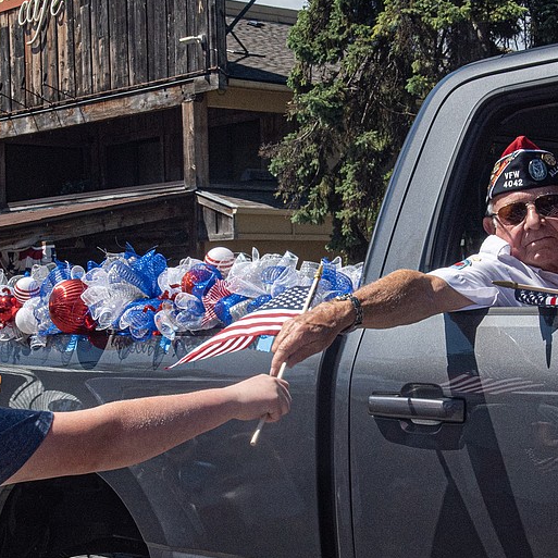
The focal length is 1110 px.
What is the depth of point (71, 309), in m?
3.344
